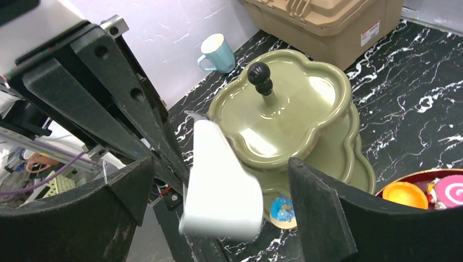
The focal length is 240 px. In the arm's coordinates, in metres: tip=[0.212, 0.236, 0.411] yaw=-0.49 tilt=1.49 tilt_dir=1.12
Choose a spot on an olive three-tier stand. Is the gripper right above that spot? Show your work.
Olive three-tier stand: pixel (297, 109)
Spot straight below the gripper: (321, 249)
Error right in the picture ≈ 0.038 m (measured in the arm's xy plane; from this camera angle, the point appears left of the landing spot)
Error up in the picture ≈ 0.141 m
Picture right, in the arm's axes = (cos(yaw), sin(yaw)) = (cos(-0.49), sin(-0.49)) = (0.882, -0.471)
Picture up, in the arm's axes = (-sin(yaw), cos(yaw)) = (0.471, 0.882)
Move = error right × picture right + error up × picture up = 0.038 × (0.882, -0.471) + 0.141 × (0.471, 0.882) = (0.100, 0.106) m
Target = tip + move = (0.212, 0.236) + (0.100, 0.106) = (0.312, 0.342) m
Distance to move = √(0.100² + 0.106²) = 0.146 m
Lined up (within 0.02 m)? 0.146 ≥ 0.02, so no
